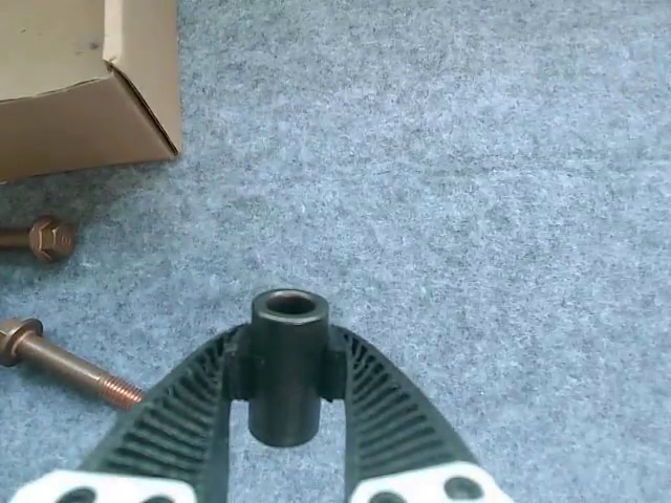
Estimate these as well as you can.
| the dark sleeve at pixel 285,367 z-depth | 11 cm. |
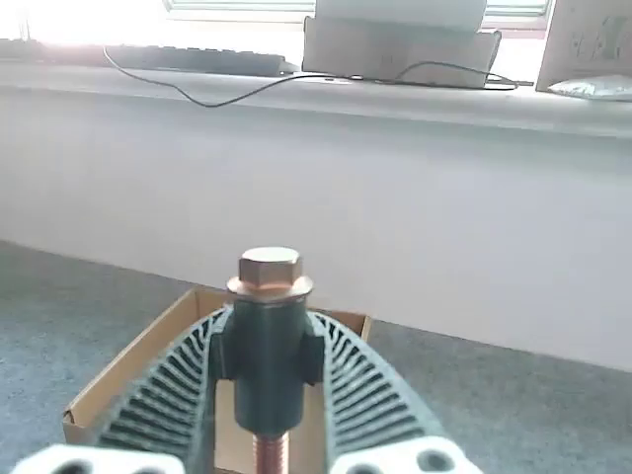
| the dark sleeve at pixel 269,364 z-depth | 11 cm. |
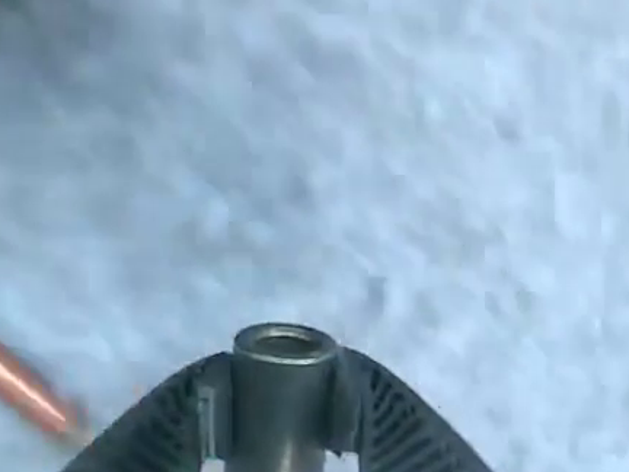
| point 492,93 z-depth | 14 cm. |
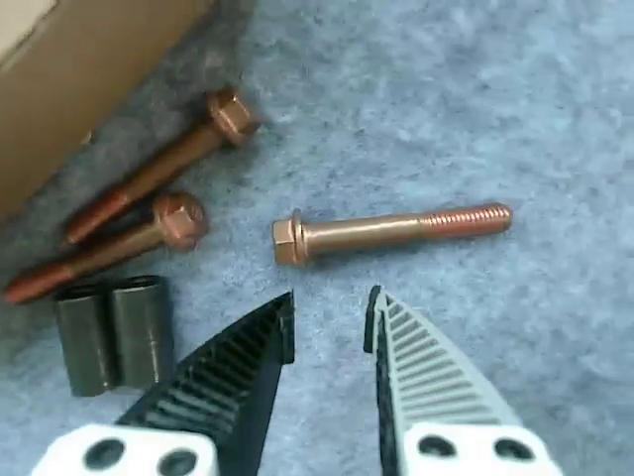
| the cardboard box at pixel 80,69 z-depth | 11 cm. |
